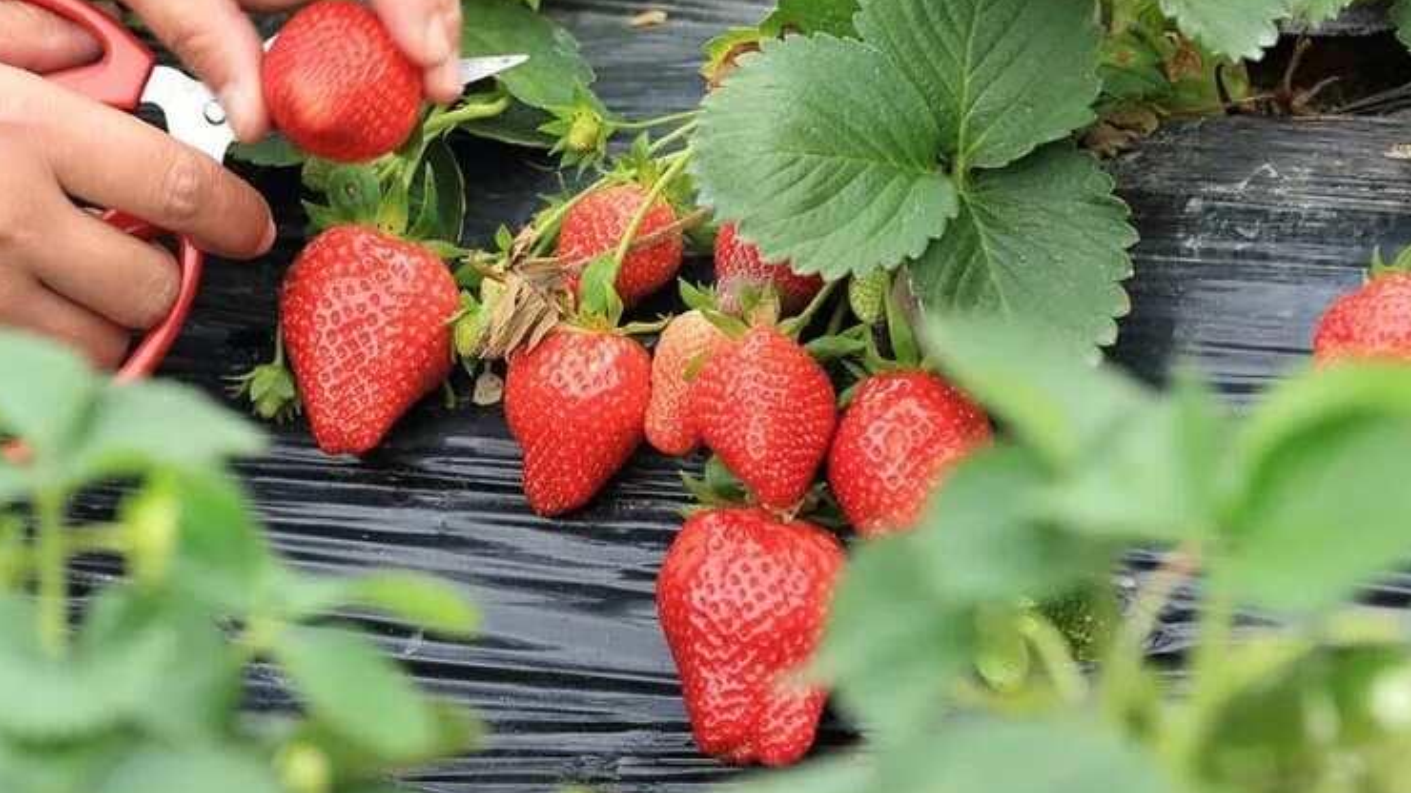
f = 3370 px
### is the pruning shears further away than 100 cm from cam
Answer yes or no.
No

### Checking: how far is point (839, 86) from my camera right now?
Around 74.5 cm.

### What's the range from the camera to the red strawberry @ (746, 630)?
Close to 70.7 cm.

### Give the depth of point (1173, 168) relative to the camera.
Maybe 77.9 cm.

